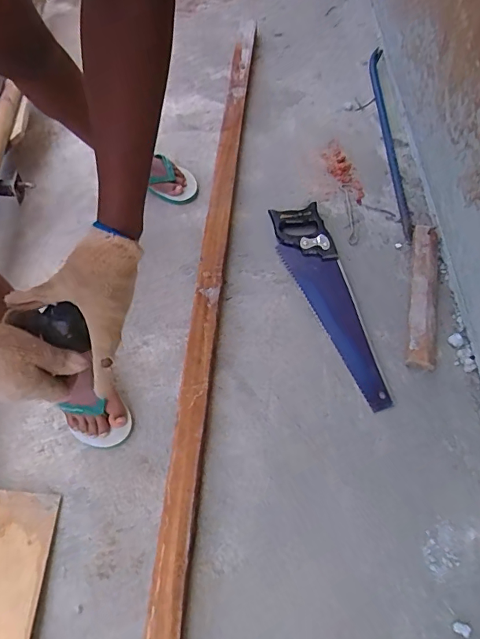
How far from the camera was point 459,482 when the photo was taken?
81.5 cm

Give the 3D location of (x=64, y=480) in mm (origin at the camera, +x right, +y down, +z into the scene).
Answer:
(-327, 301, 848)

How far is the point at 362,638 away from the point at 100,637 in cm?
41.2

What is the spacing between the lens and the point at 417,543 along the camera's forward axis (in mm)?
758

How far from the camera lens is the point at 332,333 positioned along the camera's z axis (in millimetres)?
983

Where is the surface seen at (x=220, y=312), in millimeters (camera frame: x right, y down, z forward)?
(-43, -15, 1015)

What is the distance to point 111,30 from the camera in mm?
424

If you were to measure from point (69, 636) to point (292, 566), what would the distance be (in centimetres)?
37.9

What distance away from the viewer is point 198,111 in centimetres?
137.3

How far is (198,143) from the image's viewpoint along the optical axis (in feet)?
4.333

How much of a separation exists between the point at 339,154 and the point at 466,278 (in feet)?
1.766

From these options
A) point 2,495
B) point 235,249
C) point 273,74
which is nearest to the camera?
point 2,495

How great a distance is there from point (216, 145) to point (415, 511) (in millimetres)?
1025

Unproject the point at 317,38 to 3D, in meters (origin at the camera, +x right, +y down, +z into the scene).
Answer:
(0.270, -0.975, 1.582)

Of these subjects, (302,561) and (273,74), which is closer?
(302,561)

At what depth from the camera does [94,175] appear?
4.229 feet

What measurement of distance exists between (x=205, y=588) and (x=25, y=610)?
28.5 cm

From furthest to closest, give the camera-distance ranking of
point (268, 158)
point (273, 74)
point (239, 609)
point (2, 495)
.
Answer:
point (273, 74) > point (268, 158) > point (2, 495) > point (239, 609)

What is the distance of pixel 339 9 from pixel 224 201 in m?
1.046

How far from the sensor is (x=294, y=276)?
1077 mm

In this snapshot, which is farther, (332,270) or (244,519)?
(332,270)

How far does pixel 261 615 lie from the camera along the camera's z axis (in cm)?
72.8

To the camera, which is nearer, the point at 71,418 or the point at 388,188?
the point at 71,418
